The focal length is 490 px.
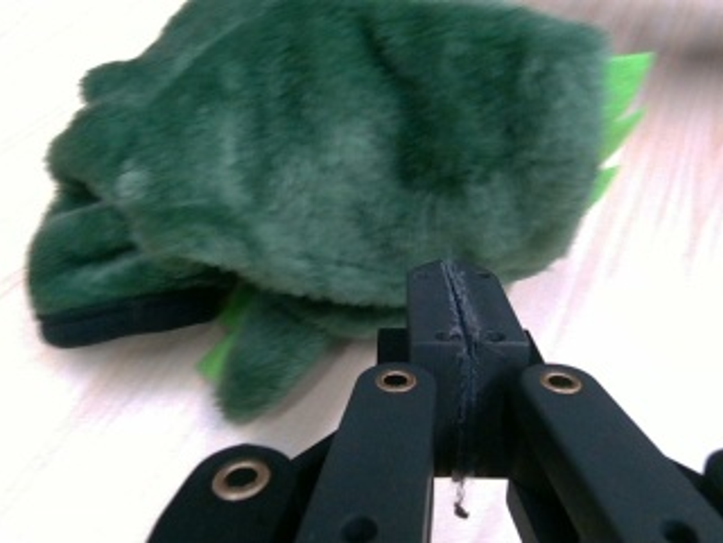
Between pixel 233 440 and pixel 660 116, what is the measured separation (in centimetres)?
23.0

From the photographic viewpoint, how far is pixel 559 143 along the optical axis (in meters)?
0.110

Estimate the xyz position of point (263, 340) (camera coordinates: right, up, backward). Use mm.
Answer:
(-26, -18, -134)

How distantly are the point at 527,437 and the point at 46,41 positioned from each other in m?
0.260

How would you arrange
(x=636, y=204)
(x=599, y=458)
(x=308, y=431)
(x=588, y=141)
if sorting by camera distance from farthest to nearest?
(x=636, y=204), (x=308, y=431), (x=588, y=141), (x=599, y=458)

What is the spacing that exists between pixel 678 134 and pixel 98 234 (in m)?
0.238

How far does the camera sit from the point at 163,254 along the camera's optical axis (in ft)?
0.384

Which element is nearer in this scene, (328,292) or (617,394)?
(328,292)

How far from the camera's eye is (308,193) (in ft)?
0.378

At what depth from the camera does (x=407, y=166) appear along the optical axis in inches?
4.72

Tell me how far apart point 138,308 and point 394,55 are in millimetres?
94

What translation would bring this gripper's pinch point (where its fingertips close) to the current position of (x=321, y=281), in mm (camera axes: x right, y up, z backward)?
(-29, 5, -6)

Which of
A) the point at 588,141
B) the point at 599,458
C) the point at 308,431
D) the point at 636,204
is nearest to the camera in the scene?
the point at 599,458

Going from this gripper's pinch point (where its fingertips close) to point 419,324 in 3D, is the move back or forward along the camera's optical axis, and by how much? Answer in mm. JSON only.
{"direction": "back", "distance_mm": 32}

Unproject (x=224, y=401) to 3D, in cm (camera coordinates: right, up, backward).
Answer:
(-3.7, -3.5, -13.6)

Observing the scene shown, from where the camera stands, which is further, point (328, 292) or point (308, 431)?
point (308, 431)

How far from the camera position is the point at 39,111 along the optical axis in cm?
20.5

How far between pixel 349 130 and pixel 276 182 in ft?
0.069

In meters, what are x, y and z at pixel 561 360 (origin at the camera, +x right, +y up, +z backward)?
(0.065, -0.029, -0.155)

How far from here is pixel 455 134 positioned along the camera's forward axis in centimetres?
11.7

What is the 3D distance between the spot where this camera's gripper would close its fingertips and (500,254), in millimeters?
24

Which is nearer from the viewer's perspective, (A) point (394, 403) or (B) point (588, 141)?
(A) point (394, 403)

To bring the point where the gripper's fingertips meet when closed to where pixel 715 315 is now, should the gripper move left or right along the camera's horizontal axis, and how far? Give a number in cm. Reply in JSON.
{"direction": "right", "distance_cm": 10.8}

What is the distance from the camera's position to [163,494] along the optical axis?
0.433 feet

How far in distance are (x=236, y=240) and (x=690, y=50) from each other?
27.5 cm

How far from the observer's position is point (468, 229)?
0.121 m

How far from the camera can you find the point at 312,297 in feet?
0.402
